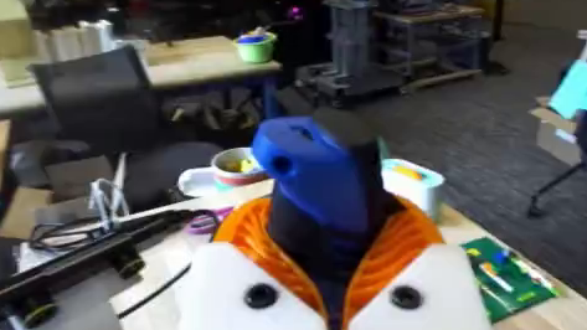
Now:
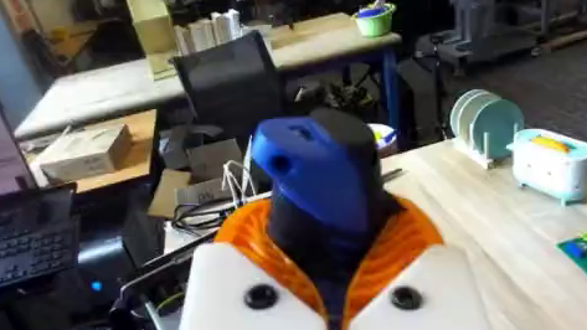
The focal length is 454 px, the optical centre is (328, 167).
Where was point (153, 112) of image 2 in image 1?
[4, 123]
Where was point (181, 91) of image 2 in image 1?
[41, 102]
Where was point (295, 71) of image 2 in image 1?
[173, 90]
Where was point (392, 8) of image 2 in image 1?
[273, 37]
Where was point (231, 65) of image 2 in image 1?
[101, 78]
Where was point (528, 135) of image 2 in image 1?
[389, 164]
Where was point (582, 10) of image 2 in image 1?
[440, 57]
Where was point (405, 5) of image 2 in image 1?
[286, 36]
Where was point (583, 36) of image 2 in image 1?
[442, 80]
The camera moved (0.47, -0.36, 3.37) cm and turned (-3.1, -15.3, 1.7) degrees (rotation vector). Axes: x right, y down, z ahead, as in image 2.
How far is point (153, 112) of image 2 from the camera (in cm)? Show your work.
In image 1: (4, 123)
Lens distortion: small
Corrected for the turn = (4, 123) rotated by (3.1, 15.3, -1.7) degrees = (158, 112)
Disparity in x = 158 − 153 = 5 px, too small to triangulate
Depth by eye ≈ 153.2 cm
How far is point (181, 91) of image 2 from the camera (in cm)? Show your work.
In image 1: (41, 102)
Lens distortion: small
Corrected for the turn = (41, 102) rotated by (3.1, 15.3, -1.7) degrees = (186, 92)
Disparity in x = 186 − 181 = 5 px, too small to triangulate
Depth by eye ≈ 167.2 cm
